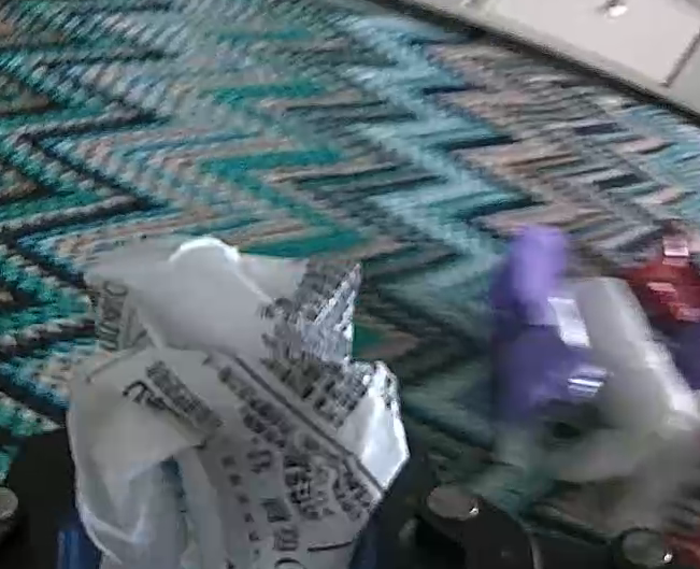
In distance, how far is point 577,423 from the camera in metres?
0.216

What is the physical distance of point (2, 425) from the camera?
148 mm

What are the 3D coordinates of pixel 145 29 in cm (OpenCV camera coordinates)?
(-8.7, -11.0, 26.1)

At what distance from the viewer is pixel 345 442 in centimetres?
8.8

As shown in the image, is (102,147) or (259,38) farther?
(259,38)

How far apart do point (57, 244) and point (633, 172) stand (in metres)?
0.309

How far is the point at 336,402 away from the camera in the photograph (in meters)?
0.089

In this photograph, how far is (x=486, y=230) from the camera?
0.875ft

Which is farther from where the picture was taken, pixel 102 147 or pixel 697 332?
pixel 697 332

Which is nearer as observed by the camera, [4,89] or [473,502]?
[473,502]

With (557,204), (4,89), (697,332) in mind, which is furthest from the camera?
(557,204)

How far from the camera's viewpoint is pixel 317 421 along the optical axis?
0.288ft

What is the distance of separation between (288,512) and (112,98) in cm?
19.2

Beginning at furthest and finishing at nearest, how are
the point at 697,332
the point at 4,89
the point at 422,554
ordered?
the point at 697,332
the point at 4,89
the point at 422,554

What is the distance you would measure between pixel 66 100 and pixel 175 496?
7.16 inches

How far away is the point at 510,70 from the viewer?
1.174ft

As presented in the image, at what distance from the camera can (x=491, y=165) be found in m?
0.297

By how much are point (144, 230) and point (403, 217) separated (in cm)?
9.9

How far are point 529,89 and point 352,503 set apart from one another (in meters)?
0.317

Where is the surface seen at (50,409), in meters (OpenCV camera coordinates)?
(-0.076, 0.034, 0.157)

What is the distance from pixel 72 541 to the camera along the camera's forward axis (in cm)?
7.5

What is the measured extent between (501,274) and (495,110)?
13.6cm

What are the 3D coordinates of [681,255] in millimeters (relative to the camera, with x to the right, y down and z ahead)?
(157, -9, 283)
